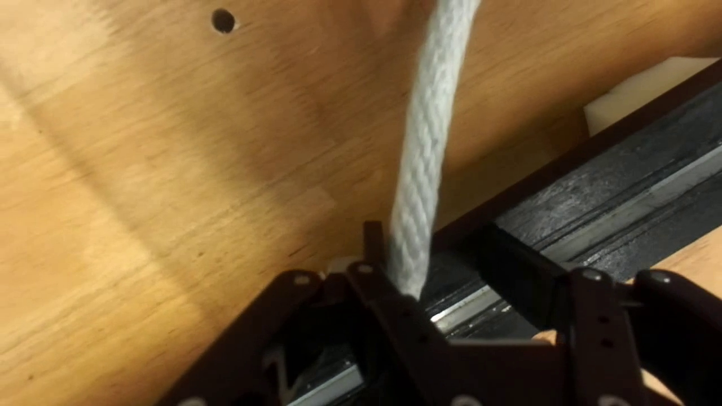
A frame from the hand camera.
closer: the spot at pixel x=301, y=190 or the bar at x=614, y=192: the bar at x=614, y=192
distance camera to the spot at pixel x=144, y=383: 0.224 m
the spot at pixel x=621, y=128/the spot at pixel x=131, y=243 farther from lens: the spot at pixel x=131, y=243
sensor-to-spot at pixel x=481, y=252 distance: 0.158 m
